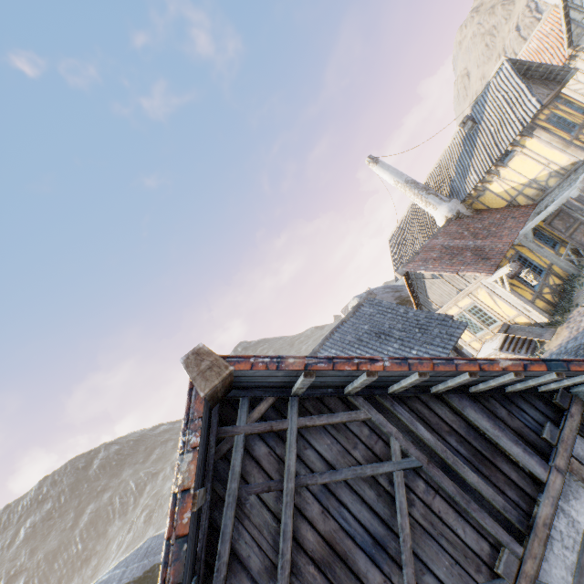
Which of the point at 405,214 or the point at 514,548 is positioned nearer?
the point at 514,548

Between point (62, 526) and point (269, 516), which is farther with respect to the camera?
point (62, 526)

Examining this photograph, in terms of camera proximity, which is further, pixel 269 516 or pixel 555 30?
pixel 555 30

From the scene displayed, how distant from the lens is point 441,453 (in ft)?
8.81

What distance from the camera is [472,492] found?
8.50 ft

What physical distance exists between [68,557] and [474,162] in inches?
3727

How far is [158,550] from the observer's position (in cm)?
1767

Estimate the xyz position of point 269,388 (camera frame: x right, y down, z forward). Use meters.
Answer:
(-0.21, 0.90, 2.71)

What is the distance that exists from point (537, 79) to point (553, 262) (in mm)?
10400

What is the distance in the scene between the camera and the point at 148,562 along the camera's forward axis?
16.9m

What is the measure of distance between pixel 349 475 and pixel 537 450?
6.46ft

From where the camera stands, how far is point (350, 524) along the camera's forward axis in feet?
7.68

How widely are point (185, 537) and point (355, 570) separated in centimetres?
140

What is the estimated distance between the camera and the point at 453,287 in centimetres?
1342

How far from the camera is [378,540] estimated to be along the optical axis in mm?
2312

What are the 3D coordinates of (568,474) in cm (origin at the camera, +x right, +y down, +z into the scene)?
(287, 190, 303)

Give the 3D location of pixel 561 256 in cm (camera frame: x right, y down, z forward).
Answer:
(1256, -164, 1360)

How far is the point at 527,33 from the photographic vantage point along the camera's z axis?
6856cm

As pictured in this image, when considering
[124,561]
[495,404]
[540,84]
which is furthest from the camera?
[124,561]

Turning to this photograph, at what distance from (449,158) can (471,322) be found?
10.8 metres

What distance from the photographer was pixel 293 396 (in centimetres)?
274

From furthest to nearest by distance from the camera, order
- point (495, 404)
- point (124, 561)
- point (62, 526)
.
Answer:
point (62, 526) → point (124, 561) → point (495, 404)

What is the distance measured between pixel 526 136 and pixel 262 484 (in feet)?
58.8
